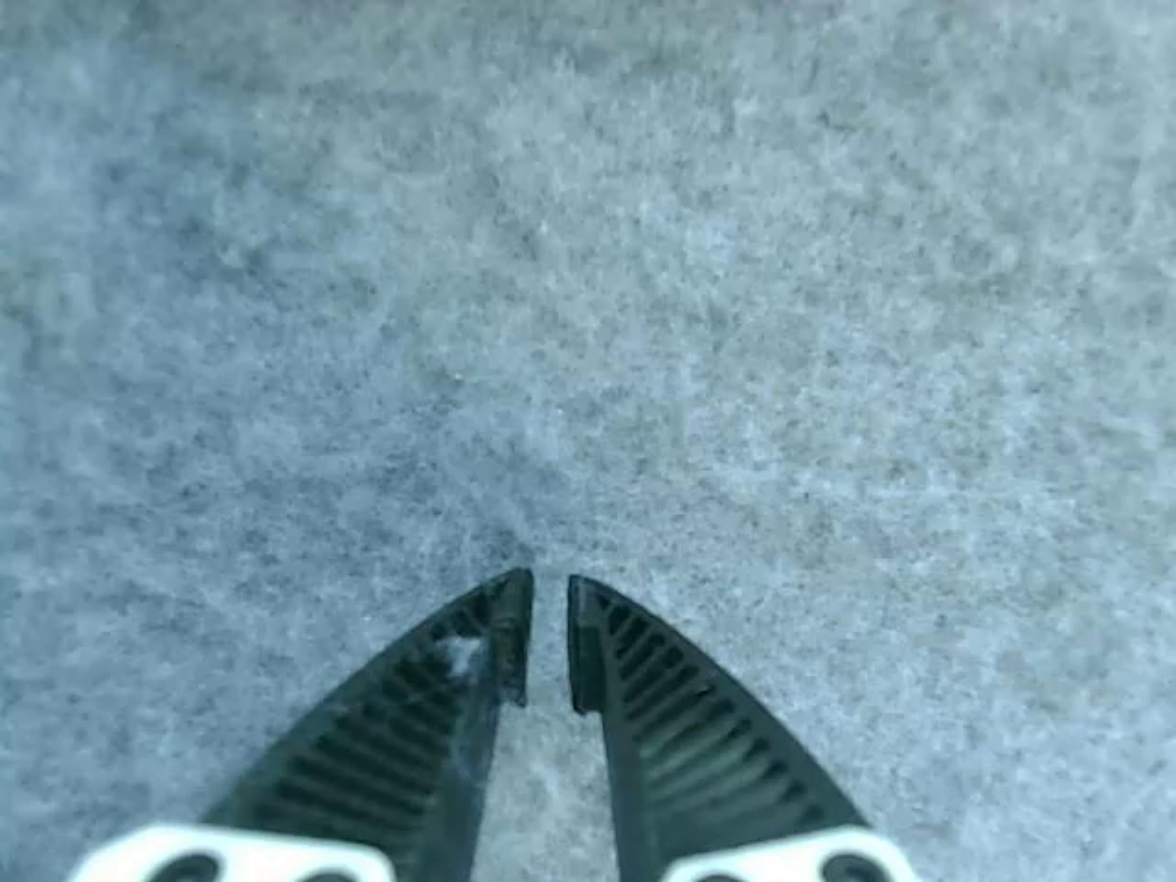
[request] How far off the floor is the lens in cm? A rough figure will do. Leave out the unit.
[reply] 14
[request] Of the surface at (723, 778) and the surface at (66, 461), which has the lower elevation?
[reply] surface at (66, 461)
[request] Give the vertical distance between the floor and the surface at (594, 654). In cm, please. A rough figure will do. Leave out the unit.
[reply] 2
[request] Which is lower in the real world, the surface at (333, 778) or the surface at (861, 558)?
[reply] surface at (861, 558)
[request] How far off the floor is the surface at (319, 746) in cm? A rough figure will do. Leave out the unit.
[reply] 4
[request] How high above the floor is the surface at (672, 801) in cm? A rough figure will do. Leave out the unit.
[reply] 5
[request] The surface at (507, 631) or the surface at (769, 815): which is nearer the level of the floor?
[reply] surface at (507, 631)
